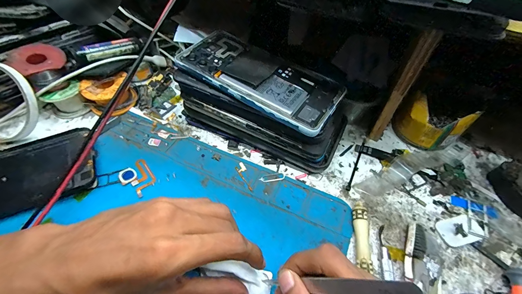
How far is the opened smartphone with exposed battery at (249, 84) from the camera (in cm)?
24.7
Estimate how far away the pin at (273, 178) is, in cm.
26.0
